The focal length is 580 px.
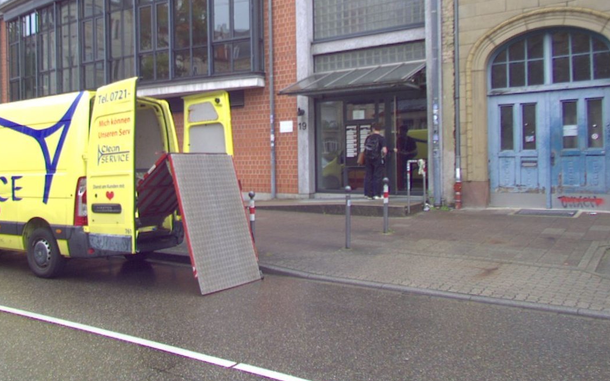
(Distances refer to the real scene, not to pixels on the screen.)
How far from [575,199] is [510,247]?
4.35 m

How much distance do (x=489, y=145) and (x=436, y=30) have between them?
274 centimetres

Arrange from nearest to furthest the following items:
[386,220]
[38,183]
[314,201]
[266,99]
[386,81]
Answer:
[38,183] < [386,220] < [386,81] < [314,201] < [266,99]

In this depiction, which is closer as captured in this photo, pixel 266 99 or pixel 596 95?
pixel 596 95

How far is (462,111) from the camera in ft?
44.6

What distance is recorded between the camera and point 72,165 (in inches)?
275

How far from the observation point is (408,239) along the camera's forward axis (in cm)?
1002

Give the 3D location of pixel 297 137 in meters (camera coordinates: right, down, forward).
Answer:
(-0.22, -1.38, 15.69)

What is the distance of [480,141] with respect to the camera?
13.5 meters

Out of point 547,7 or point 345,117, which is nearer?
point 547,7

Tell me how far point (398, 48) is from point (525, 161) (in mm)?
3836

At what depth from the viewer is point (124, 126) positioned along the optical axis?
256 inches

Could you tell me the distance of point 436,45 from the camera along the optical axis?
13664 millimetres

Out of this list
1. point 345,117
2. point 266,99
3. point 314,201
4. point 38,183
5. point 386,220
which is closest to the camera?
point 38,183

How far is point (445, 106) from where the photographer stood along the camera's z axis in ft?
45.2

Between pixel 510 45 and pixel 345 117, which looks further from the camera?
pixel 345 117

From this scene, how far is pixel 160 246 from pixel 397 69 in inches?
334

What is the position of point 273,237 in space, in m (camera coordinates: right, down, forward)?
(-0.57, 0.80, 10.33)

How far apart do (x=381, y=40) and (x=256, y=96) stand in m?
3.70

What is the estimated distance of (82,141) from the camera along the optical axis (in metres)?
6.96

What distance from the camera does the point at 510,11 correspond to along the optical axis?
43.0ft

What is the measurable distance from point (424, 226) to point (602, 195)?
3909 mm

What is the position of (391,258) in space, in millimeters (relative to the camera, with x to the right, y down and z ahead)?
(1175, 919, 8691)
